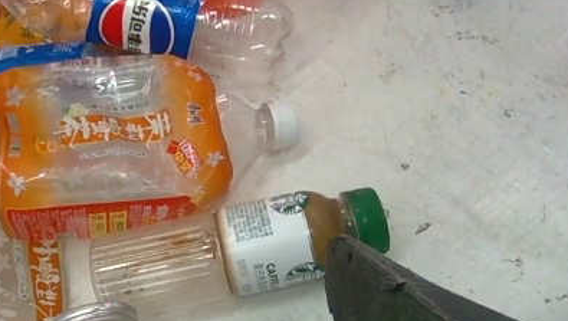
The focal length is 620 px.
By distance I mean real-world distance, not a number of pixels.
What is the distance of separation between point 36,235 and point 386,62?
27.3 centimetres

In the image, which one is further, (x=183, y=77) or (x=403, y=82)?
(x=403, y=82)

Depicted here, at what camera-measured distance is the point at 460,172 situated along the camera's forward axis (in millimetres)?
422

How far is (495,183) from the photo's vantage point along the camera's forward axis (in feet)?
1.366

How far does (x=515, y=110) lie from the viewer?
444 mm

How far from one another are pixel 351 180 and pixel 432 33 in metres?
0.136

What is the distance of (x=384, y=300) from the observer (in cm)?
11.4

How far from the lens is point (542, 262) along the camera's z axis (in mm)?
388

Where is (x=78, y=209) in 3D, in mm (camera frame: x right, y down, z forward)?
(-115, 28, 336)

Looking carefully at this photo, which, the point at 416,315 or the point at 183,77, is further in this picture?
the point at 183,77

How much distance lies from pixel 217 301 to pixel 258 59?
17.2cm

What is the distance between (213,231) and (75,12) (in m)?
0.189

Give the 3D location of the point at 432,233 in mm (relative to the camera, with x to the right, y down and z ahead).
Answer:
(87, 45, 400)

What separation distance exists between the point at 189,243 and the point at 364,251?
227mm

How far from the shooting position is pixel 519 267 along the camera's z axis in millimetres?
387

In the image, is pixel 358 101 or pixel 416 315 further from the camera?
pixel 358 101

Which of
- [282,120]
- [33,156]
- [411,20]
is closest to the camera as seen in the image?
[33,156]

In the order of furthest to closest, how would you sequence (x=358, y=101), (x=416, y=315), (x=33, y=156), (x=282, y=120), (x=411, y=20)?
(x=411, y=20) > (x=358, y=101) > (x=282, y=120) > (x=33, y=156) > (x=416, y=315)

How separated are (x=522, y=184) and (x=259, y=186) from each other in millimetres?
161

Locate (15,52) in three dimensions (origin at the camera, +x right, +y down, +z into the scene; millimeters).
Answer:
(-192, -78, 422)

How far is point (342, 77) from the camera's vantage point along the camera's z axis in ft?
1.534

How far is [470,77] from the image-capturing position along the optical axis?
0.460m

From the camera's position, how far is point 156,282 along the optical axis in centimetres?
34.3
